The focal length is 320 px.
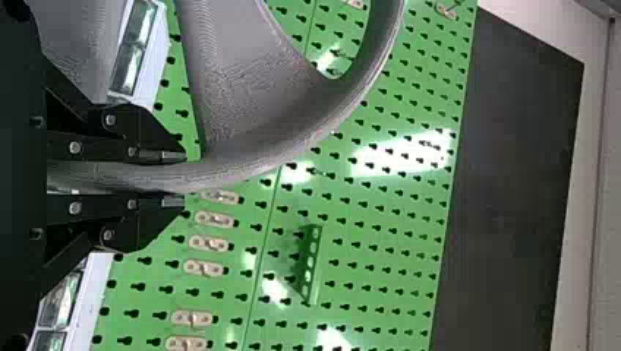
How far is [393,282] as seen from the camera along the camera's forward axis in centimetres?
80.3

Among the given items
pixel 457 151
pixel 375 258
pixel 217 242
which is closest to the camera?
pixel 217 242

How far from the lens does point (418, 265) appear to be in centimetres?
83.3

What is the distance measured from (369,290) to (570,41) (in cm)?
135.1

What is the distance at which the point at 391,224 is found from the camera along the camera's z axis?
80.8cm

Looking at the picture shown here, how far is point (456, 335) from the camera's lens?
0.938 meters

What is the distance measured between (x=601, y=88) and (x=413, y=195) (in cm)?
117.7

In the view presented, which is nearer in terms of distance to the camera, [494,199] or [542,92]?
[494,199]

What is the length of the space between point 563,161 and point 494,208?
1.268ft

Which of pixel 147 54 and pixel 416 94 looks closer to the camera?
pixel 147 54

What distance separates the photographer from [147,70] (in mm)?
505

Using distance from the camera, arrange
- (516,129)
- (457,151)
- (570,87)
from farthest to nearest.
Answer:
(570,87) → (516,129) → (457,151)

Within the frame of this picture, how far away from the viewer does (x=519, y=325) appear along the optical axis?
1.041 meters

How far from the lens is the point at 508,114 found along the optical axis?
41.95 inches

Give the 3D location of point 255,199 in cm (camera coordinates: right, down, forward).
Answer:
(-12.2, 4.6, 68.6)

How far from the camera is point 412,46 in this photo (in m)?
0.859

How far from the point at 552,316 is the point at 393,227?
0.793 meters

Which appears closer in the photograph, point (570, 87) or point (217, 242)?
point (217, 242)

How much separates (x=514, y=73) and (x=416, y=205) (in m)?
0.653

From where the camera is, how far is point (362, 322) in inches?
30.17

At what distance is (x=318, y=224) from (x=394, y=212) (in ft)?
0.736

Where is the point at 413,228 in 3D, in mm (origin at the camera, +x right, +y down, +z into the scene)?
(268, 133, 833)

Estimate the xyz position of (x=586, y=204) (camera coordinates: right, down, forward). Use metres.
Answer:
(1.106, 0.103, 1.260)
